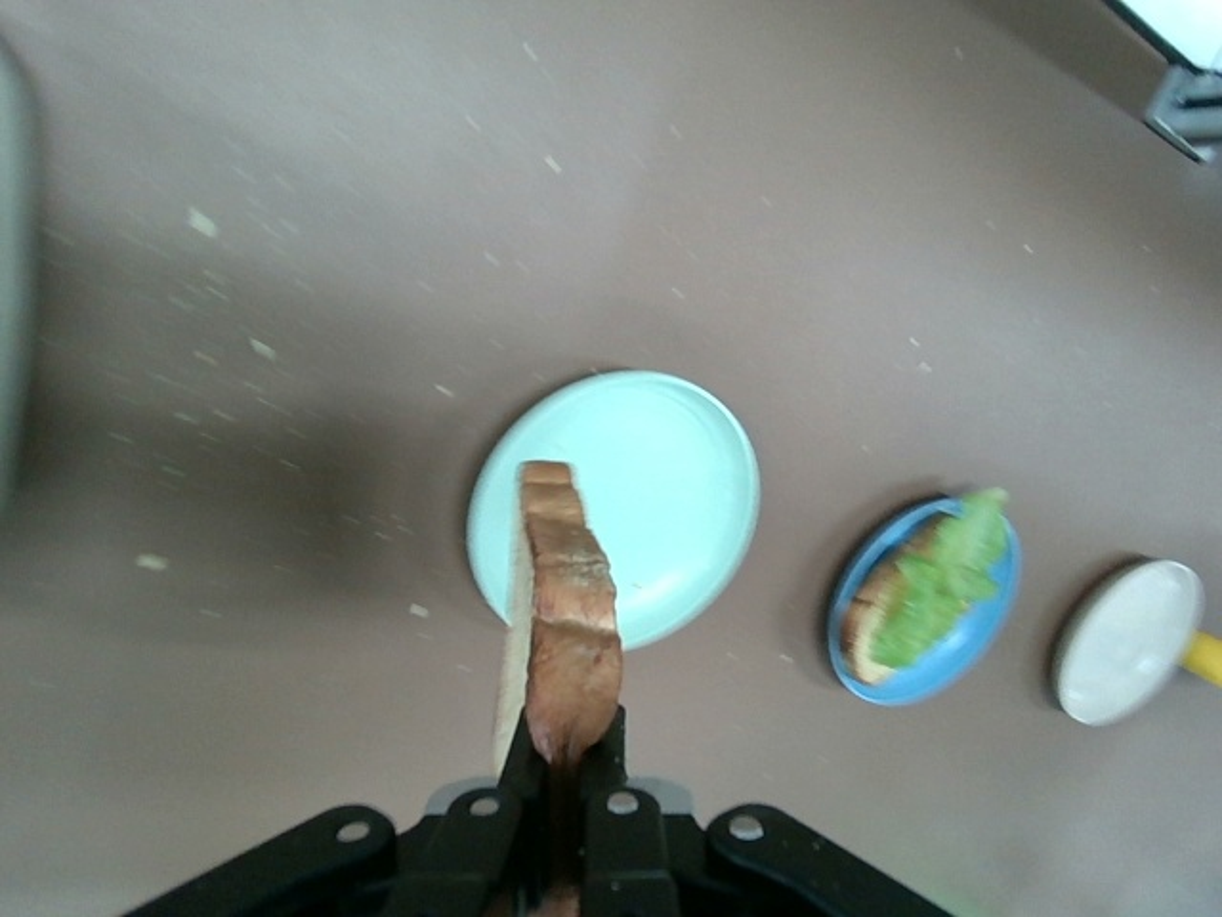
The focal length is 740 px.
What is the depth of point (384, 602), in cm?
47.0
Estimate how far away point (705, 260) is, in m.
0.469
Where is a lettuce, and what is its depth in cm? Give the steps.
Position in the image: (944, 581)
Opposite edges: (870, 645), (1004, 522)
Size in pixels = sqrt((1004 - 870)^2 + (645 - 522)^2) = 182 px
True size ≈ 15.9 cm
Depth = focal length * true size / size in pixels = 740 * 15.9 / 182 = 64.6 cm
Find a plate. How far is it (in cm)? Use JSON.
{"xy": [659, 453], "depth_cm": 50.1}
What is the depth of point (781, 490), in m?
0.560
